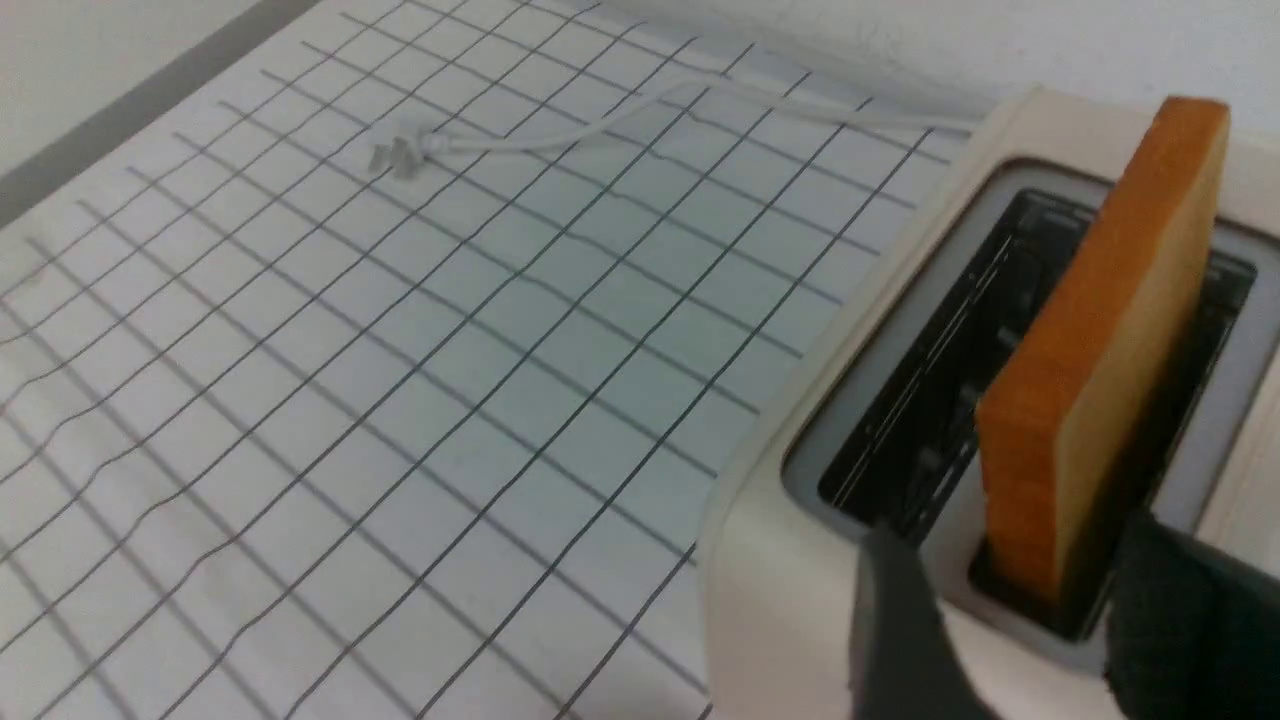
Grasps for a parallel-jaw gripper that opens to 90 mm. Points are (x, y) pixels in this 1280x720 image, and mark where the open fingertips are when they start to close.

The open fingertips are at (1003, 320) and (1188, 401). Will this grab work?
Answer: Yes

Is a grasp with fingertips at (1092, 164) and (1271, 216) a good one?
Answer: No

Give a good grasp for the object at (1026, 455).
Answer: [[1015, 303], [1201, 371]]

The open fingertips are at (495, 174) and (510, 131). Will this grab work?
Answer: Yes

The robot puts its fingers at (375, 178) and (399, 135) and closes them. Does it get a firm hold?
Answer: No

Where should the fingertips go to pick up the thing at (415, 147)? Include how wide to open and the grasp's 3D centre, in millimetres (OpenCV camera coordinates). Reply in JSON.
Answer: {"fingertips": [[510, 174], [520, 132]], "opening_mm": 45, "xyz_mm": [-99, -154, 626]}

